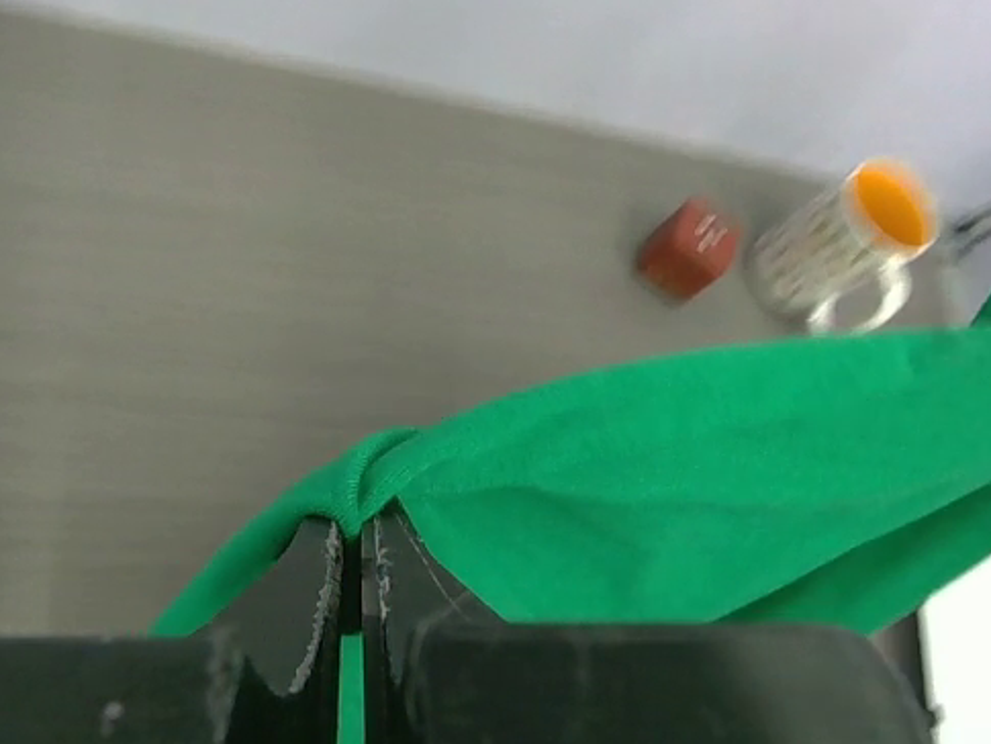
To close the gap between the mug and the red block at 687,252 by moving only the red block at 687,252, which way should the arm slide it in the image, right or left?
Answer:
Right
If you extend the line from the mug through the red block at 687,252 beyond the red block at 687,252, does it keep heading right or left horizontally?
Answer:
Left
